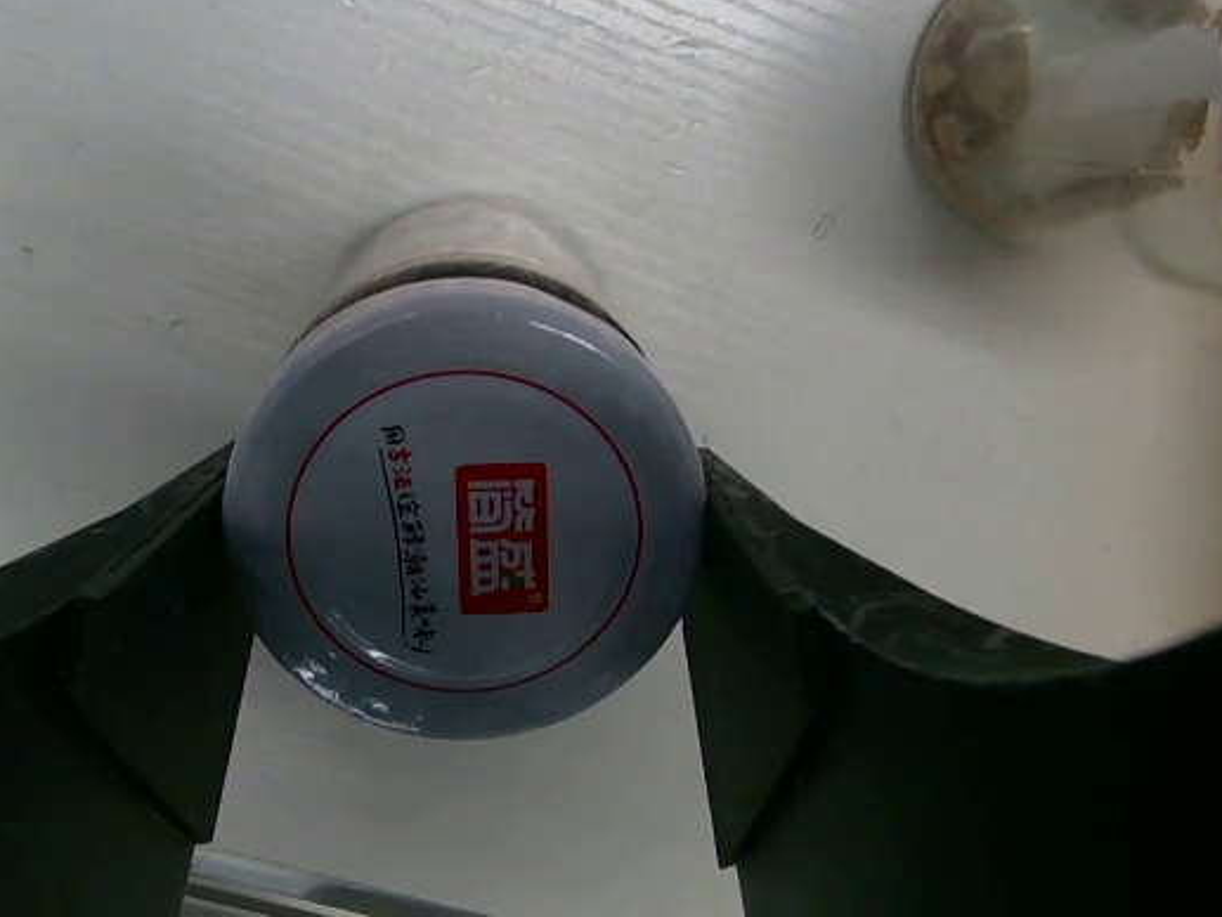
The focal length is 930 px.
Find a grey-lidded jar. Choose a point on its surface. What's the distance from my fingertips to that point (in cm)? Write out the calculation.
Where the fingertips would meet: at (473, 463), depth ≈ 14.9 cm
Grey-lidded jar: at (466, 514), depth ≈ 11.4 cm
Ahead = object depth - fingertip depth = 11.4 - 14.9 = -3.5 cm
Right of the fingertips ≈ 0.0 cm
Down from the fingertips ≈ 0.2 cm
Straight-line distance = √(ahead² + right² + down²) = √((-3.5)² + 0.0² + 0.2²) = 3.5 cm
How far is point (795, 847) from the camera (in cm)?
8.4
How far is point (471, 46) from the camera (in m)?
0.188
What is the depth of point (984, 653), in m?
0.067
